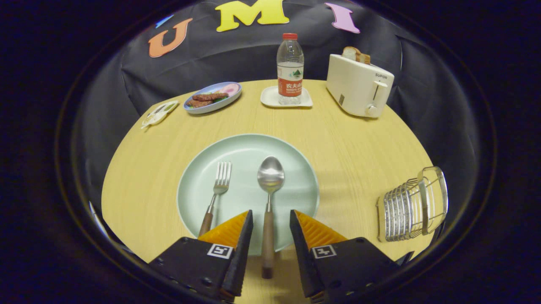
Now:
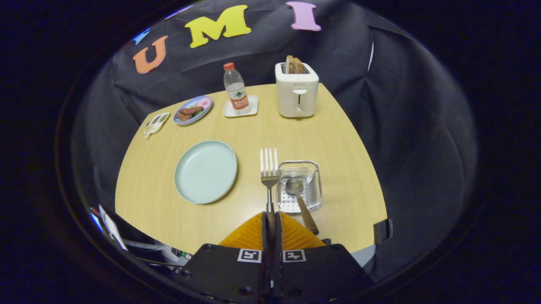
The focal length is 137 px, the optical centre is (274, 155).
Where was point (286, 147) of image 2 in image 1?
[369, 154]
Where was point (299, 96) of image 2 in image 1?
[376, 90]
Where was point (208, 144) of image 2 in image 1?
[246, 141]
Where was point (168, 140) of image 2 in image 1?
[172, 134]
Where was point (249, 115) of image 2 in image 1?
[303, 106]
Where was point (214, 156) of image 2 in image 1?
[260, 163]
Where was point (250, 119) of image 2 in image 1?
[304, 112]
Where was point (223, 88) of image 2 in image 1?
[249, 79]
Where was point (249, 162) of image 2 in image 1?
[326, 177]
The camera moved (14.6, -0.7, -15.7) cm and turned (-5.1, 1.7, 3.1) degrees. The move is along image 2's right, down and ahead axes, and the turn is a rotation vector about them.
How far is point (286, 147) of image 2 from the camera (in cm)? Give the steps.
In image 1: (369, 154)
Lens distortion: too large to triangulate
Depth by eye: about 38.3 cm
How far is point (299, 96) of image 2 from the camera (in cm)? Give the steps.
In image 1: (376, 90)
Lens distortion: too large to triangulate
Depth by eye: about 35.2 cm
